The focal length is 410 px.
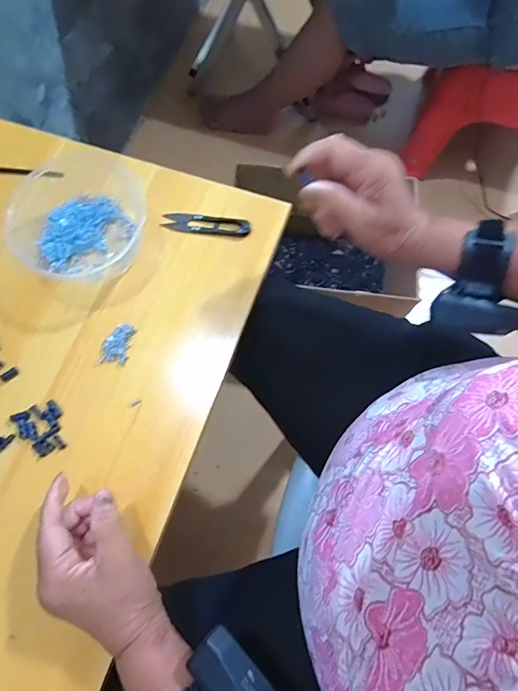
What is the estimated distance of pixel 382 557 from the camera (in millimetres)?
251

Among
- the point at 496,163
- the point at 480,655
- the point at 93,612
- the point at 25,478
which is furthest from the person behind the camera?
the point at 496,163

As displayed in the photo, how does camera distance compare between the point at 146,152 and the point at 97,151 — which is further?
the point at 146,152

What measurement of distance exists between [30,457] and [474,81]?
38.64 inches

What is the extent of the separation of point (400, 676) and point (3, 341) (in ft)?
1.481

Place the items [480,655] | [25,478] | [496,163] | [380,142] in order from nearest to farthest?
[480,655] → [25,478] → [496,163] → [380,142]

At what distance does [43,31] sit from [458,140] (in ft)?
3.122

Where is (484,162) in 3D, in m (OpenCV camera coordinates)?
(0.574, -0.465, 1.053)

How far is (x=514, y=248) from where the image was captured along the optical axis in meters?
0.331

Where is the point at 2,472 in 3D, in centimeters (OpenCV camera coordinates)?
(-25.2, 12.5, 40.7)

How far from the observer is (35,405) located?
426 mm

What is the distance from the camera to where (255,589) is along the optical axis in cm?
42.1

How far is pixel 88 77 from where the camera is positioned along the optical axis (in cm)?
94.8

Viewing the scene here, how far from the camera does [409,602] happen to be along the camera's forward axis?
0.717 feet

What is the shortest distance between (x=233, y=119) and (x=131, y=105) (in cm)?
27.2

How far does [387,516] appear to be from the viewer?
25.9cm

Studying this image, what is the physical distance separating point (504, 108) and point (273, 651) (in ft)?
3.309

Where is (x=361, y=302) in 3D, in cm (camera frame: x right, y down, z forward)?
(17.9, -7.5, 72.5)

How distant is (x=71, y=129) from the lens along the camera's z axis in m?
0.913

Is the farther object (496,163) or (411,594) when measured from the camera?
(496,163)

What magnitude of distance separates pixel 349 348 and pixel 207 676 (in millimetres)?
438

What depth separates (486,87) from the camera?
81.1 cm

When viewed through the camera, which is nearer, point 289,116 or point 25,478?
point 25,478
